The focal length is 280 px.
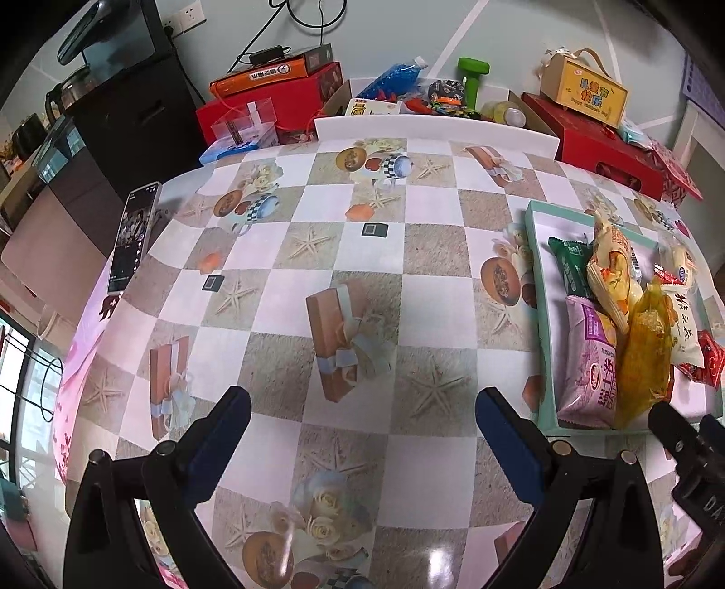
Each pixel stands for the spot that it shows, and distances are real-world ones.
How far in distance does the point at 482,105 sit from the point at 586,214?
494 mm

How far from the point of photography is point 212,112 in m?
0.441

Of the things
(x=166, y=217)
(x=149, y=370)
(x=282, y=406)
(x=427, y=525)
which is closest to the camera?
(x=427, y=525)

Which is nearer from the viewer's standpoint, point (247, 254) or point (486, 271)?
point (486, 271)

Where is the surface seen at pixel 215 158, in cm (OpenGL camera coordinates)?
(-28.7, 30.2, -43.6)

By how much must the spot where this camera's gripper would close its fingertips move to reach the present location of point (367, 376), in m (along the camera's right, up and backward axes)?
(0.005, -0.012, -0.070)

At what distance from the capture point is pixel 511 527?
0.424ft

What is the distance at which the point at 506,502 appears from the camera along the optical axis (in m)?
0.140

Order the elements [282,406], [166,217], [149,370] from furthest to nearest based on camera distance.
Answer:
[166,217] → [149,370] → [282,406]

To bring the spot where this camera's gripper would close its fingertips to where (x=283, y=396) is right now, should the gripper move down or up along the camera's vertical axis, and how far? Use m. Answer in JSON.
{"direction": "down", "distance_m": 0.029}

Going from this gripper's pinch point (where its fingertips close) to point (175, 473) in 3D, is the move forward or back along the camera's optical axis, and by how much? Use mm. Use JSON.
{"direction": "back", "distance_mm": 75}

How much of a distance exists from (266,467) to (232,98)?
0.657 metres

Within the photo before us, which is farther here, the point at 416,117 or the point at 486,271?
the point at 416,117

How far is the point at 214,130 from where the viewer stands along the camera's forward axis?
1.299ft

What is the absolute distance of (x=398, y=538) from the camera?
139 mm

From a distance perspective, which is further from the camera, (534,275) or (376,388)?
(534,275)

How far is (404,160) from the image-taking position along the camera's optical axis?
32.2cm

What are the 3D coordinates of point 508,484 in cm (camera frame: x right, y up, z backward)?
(10.2, -12.0, -14.7)

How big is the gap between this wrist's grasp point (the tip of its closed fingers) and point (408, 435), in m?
0.075

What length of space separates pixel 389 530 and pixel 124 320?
12.24 inches

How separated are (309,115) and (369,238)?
1.274 feet

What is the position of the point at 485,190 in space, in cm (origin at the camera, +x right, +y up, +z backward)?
(15.1, 14.6, -29.0)

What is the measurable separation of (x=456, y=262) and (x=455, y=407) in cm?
13.1

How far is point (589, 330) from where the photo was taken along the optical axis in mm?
157

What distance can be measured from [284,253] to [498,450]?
0.251 meters

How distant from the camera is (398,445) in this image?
6.83 inches

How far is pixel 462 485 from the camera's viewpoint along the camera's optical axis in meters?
0.153
